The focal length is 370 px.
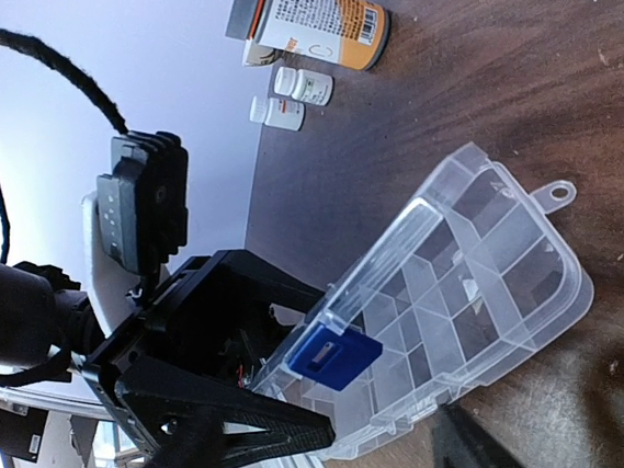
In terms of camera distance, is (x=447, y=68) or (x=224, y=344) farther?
(x=224, y=344)

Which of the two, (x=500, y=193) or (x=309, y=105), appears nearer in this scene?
(x=500, y=193)

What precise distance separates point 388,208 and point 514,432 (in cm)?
13.9

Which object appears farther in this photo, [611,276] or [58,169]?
[58,169]

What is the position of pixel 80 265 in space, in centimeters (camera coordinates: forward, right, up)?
(66.3, -47.6, -6.6)

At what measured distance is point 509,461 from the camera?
0.060m

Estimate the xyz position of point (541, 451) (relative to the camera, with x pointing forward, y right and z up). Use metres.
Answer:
(0.091, 0.074, -0.072)

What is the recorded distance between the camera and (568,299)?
85 mm

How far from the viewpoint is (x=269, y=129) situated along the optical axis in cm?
61.3

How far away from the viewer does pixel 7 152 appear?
0.587 metres

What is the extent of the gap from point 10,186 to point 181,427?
31.67 inches

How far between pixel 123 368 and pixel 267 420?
6.8 cm

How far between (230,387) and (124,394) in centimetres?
4.0

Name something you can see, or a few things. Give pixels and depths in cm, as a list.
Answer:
- grey-capped bottle [312, 19]: 21.3 cm

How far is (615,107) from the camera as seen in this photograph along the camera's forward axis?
0.081 m

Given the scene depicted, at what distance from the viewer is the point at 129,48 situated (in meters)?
0.654

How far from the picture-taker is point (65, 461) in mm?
3108

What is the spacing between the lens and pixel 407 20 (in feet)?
0.681
